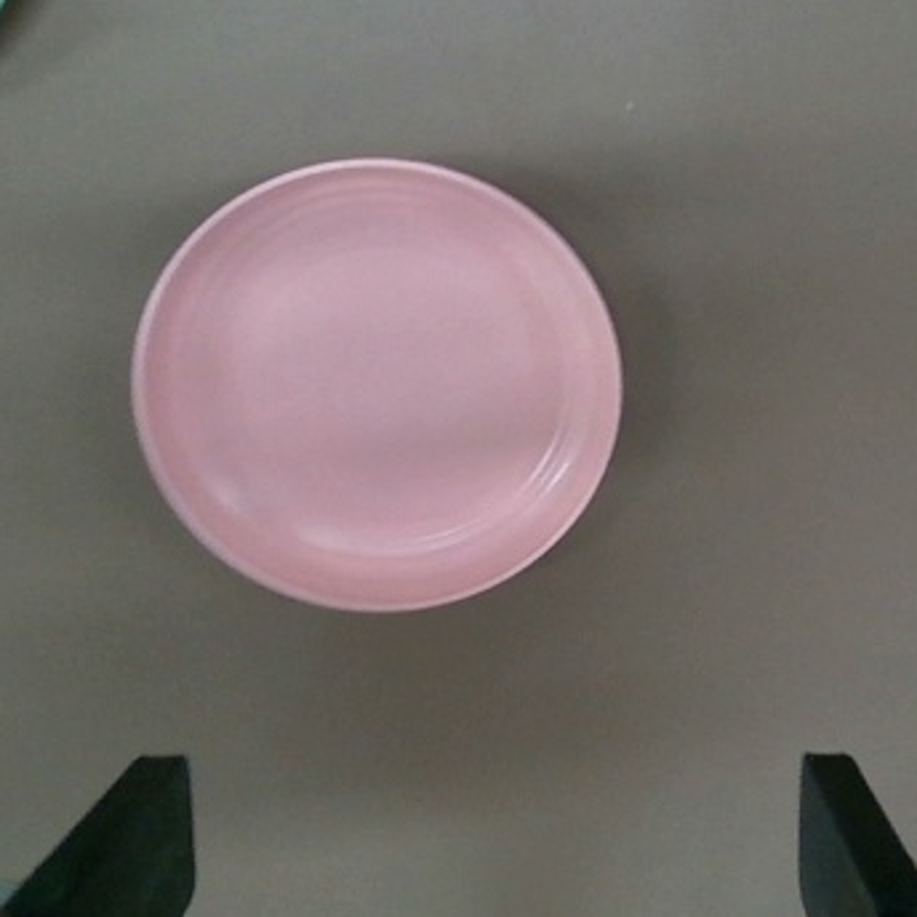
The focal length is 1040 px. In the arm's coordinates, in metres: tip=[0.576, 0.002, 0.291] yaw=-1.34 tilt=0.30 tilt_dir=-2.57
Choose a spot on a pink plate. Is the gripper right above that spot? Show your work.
Pink plate: at (379, 385)
Where the gripper would land: (464, 288)
Gap right in the picture ≈ -0.039 m
Gap up in the picture ≈ -0.040 m
Picture right, in the arm's axes = (cos(yaw), sin(yaw)) = (cos(-1.34), sin(-1.34)) = (0.229, -0.973)
Picture up, in the arm's axes = (-sin(yaw), cos(yaw)) = (0.973, 0.229)
Move = gap right × picture right + gap up × picture up = -0.039 × (0.229, -0.973) + (-0.040) × (0.973, 0.229) = (-0.048, 0.029) m
Goal = tip + move = (0.576, 0.002) + (-0.048, 0.029) = (0.528, 0.031) m
Distance to move = √((-0.048)² + 0.029²) = 0.056 m
Lined up (within 0.02 m)? 0.056 ≥ 0.02, so no
